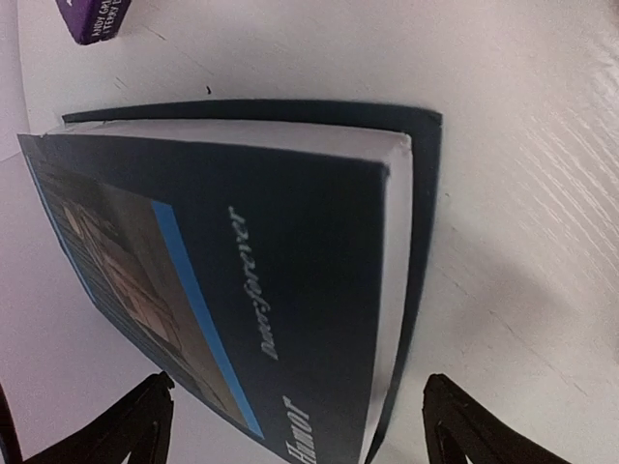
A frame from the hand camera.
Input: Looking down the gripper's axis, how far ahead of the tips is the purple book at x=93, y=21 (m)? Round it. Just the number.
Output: 0.07
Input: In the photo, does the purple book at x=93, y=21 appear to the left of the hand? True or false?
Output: true
